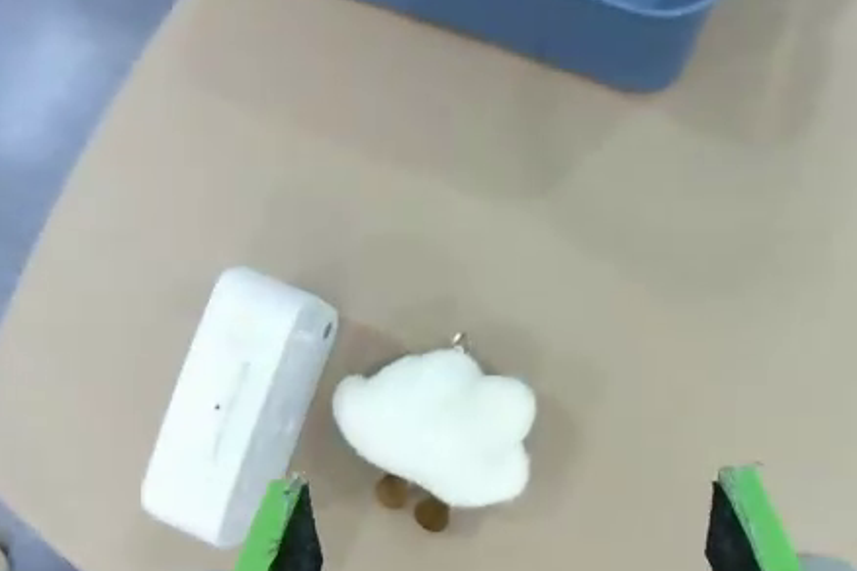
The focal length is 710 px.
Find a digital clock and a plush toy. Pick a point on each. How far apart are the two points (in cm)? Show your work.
Digital clock: at (239, 401), depth ≈ 30.9 cm
Plush toy: at (441, 427), depth ≈ 33.3 cm
Difference in the image plane ≈ 9.3 cm
Depth difference = 33.3 − 30.9 = 2.4 cm
Total distance = √(difference in the image plane² + depth difference²) = √(9.3² + 2.4²) = 9.6 cm
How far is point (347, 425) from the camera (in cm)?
34.2
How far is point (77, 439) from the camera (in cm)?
38.0
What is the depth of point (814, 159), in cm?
39.0
